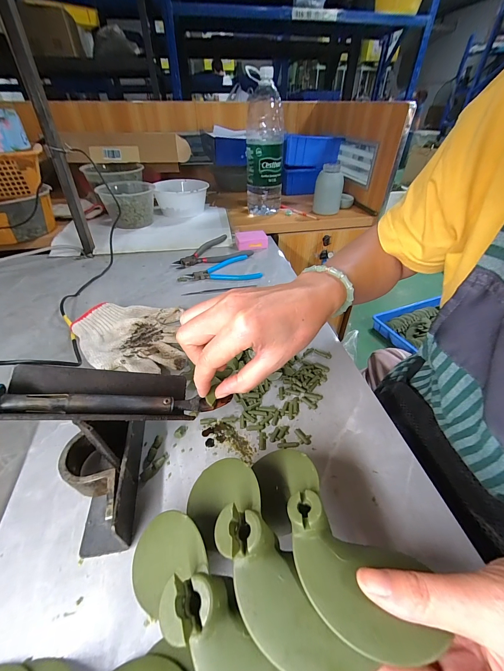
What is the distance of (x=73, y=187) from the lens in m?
0.587

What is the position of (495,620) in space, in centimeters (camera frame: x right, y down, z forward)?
(11.4, 13.4, 12.9)

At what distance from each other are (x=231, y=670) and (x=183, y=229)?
2.513 ft

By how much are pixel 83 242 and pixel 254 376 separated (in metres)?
0.630

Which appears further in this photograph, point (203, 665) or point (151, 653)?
point (151, 653)

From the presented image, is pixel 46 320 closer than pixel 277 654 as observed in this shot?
No

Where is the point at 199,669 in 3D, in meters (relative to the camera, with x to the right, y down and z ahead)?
(-0.026, 0.163, 0.134)

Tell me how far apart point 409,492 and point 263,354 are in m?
0.189

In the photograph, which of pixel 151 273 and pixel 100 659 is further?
pixel 151 273

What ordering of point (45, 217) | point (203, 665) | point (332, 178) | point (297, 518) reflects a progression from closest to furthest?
point (203, 665) → point (297, 518) → point (45, 217) → point (332, 178)

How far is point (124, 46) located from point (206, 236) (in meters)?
2.306

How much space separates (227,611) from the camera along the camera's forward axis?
150mm

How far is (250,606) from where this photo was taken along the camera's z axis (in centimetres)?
14.9

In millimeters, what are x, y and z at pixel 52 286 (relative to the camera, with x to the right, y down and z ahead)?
(-398, -97, 548)

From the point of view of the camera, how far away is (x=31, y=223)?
684 mm

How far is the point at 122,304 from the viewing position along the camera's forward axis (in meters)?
0.495

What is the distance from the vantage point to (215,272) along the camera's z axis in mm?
576

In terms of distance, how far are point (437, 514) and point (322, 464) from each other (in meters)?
0.101

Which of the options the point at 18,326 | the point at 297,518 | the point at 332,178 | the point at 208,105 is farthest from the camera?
the point at 208,105

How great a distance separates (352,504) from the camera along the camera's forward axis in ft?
0.806

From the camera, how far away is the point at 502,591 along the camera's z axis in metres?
0.133

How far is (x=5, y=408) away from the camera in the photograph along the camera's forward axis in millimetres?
194

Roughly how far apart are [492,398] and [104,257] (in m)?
0.715
